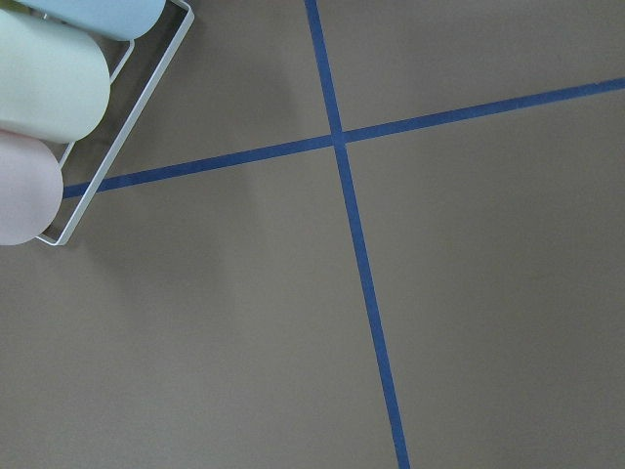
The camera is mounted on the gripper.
Prompt: Find the depth of point (x=65, y=212). (in m)
Response: 0.380 m

Prompt: How much distance separates the camera from point (x=45, y=308) (m)?
Response: 0.381 m

Prompt: What depth would a depth sensor at the camera report for point (x=519, y=278) (m)?
Response: 0.397 m

Prompt: Along the viewing direction, how far away is point (x=539, y=249) (m)?
Response: 0.398 m

Prompt: the depth at point (x=542, y=401) (m)?
Response: 0.399 m

Prompt: Report the depth value at point (x=595, y=256). (in m)
Response: 0.400 m

Prompt: Checking: how far is point (x=360, y=132) from my camera right now (m)?
Response: 0.391 m

